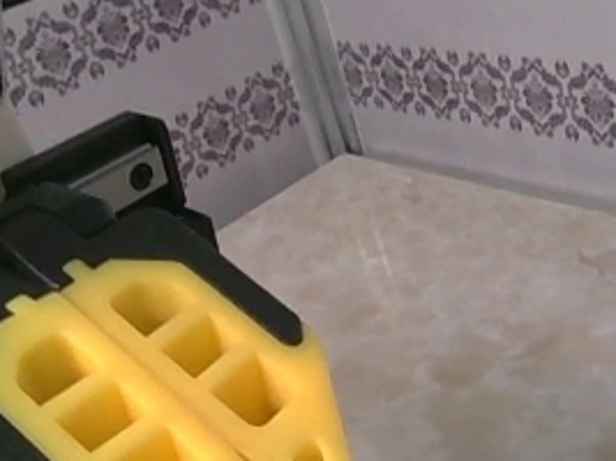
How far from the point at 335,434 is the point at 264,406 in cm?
1.5

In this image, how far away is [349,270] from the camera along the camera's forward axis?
0.733 metres

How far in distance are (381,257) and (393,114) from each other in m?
0.222

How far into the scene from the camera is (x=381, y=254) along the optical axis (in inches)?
29.14

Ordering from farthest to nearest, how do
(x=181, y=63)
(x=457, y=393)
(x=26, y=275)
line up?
(x=181, y=63) → (x=457, y=393) → (x=26, y=275)

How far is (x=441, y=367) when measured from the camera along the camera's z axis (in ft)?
1.939

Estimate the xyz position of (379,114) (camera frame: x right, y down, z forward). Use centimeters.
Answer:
(7.4, -11.8, 92.6)

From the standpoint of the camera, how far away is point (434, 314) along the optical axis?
0.645 m

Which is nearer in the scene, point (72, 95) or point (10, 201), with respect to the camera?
point (10, 201)

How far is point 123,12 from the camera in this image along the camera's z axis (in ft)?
2.711

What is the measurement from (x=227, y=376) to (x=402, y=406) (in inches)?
17.45

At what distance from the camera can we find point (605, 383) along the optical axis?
0.530m

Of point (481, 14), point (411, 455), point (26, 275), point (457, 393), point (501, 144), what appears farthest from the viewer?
point (501, 144)

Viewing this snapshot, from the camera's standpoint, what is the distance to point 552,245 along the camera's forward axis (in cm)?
67.7

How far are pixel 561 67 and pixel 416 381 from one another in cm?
28.9

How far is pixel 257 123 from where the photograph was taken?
934mm

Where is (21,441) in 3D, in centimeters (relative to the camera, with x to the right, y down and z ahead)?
(-3.9, 2.9, 12.7)

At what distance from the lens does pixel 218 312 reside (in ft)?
0.486

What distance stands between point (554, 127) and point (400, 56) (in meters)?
0.179

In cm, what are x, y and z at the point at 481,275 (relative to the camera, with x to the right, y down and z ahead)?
(12.9, 3.4, 66.9)

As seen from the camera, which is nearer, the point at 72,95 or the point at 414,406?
the point at 414,406

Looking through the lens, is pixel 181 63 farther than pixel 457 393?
Yes

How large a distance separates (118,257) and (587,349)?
463 millimetres
